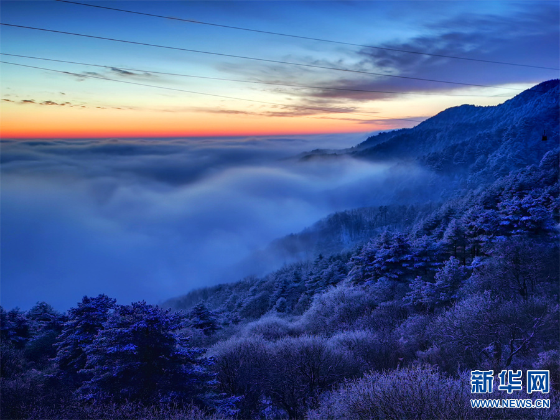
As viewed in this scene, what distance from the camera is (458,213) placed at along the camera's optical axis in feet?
256

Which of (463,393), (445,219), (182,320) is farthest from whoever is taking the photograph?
(445,219)

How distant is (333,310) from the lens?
154ft

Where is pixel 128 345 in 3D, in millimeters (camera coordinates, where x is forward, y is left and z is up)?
(18047, 7478, -6695)

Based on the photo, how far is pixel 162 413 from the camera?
16703 mm

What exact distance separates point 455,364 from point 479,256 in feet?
102

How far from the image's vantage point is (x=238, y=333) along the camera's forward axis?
1726 inches

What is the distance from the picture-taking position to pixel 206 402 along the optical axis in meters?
18.8

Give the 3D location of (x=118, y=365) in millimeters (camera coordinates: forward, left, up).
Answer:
(18328, 8093, -7797)

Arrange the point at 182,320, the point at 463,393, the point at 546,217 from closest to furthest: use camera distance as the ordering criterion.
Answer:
the point at 463,393 < the point at 182,320 < the point at 546,217

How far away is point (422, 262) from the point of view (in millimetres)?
48844

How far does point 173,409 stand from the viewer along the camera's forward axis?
17016 millimetres

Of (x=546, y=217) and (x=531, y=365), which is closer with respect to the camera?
(x=531, y=365)

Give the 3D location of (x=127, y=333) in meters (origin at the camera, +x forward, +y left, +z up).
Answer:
(18.55, 7.72, -6.25)

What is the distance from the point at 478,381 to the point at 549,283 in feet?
67.9

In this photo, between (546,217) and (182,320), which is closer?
(182,320)

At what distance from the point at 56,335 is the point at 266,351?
24578mm

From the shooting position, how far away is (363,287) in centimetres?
5112

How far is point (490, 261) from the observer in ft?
124

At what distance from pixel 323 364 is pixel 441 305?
17.2 m

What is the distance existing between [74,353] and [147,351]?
46.5ft

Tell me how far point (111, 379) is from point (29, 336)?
101 ft

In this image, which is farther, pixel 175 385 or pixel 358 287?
pixel 358 287
